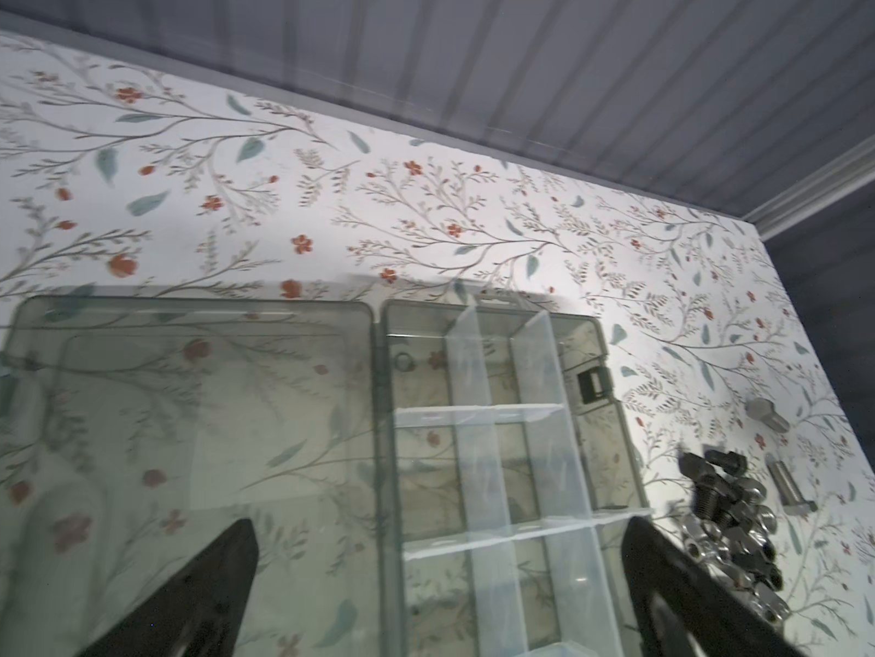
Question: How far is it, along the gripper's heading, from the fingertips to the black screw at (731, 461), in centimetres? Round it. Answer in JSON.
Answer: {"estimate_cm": 21}

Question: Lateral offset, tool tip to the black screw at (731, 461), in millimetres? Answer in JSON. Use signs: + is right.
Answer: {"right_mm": 301}

